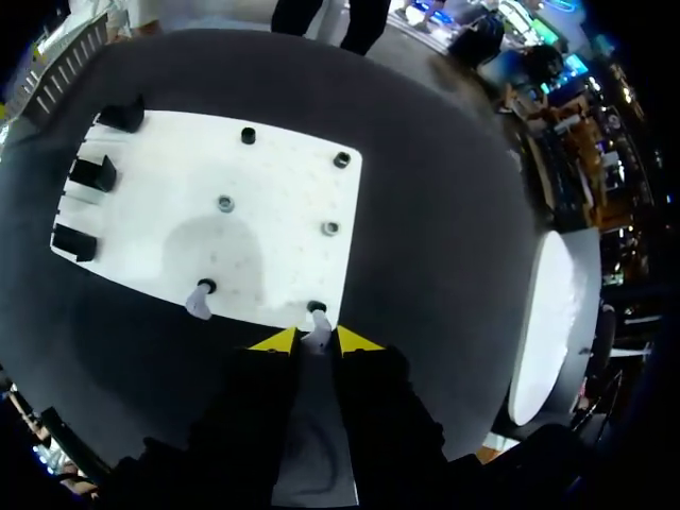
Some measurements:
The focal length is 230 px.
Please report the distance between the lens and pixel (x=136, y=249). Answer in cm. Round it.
13

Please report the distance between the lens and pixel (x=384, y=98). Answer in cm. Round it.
21

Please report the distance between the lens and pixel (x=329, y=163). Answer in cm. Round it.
17

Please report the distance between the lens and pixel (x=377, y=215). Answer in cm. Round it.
19

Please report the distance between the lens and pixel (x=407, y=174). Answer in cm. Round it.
20

